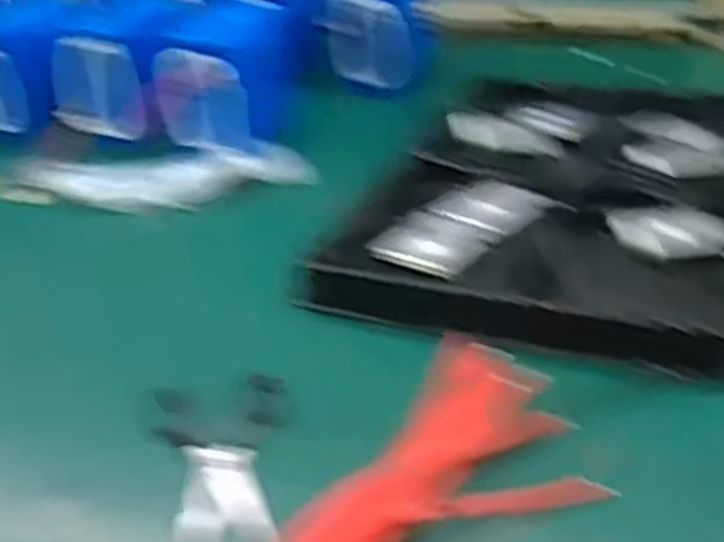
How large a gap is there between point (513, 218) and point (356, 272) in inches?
6.78

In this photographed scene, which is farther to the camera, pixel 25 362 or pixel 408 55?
pixel 408 55

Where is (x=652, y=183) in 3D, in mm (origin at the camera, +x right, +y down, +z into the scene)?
(277, -84, 871)

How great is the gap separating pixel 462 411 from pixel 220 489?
163 mm

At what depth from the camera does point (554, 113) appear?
39.41 inches

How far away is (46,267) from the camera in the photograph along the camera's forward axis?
2.759 ft

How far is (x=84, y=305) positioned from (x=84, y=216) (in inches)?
5.06

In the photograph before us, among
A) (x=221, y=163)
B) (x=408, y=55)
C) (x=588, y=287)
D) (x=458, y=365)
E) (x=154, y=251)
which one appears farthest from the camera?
(x=408, y=55)

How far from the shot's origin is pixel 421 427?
60.8 centimetres

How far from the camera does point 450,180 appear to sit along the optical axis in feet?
2.950

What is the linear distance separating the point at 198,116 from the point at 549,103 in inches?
15.04

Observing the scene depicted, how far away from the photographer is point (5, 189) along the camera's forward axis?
3.169 feet

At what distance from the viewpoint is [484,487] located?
55.2 cm

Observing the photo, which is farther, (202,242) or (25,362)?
(202,242)

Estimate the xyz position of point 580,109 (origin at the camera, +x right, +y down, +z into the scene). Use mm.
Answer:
(240, -177, 1003)

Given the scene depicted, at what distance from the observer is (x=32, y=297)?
2.659 feet

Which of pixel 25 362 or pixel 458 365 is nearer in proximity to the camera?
pixel 458 365

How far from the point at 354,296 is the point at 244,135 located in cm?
32.3

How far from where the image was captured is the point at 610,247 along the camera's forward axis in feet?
2.539

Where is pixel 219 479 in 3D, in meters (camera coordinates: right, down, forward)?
(-0.087, 0.127, 0.564)

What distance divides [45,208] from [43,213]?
0.015m

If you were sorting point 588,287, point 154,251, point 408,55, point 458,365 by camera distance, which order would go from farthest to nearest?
point 408,55 > point 154,251 > point 588,287 > point 458,365

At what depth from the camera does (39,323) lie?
0.793 m
